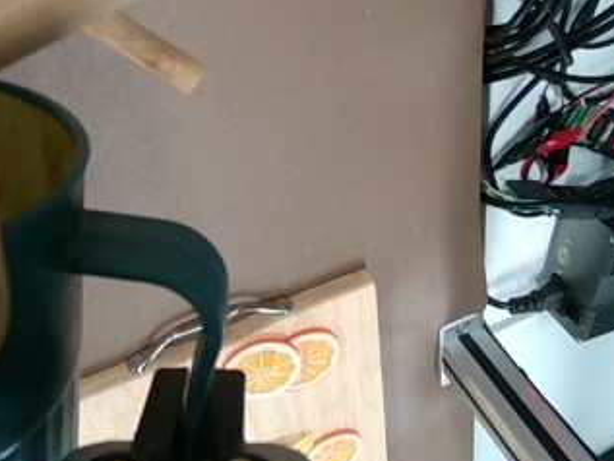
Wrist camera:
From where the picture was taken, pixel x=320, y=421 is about 24 inches away.
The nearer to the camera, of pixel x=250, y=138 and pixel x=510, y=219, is pixel x=250, y=138.
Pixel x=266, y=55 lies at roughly 16 inches from the camera.
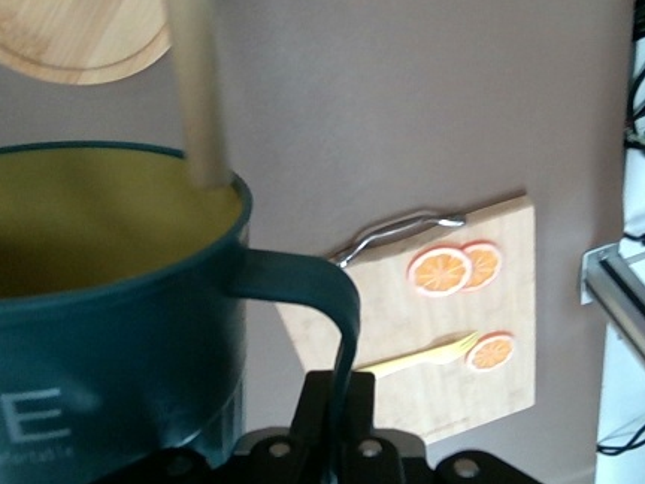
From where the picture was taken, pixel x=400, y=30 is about 15 inches away.
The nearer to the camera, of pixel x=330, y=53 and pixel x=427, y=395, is pixel x=330, y=53.
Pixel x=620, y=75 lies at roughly 17 inches from the camera.
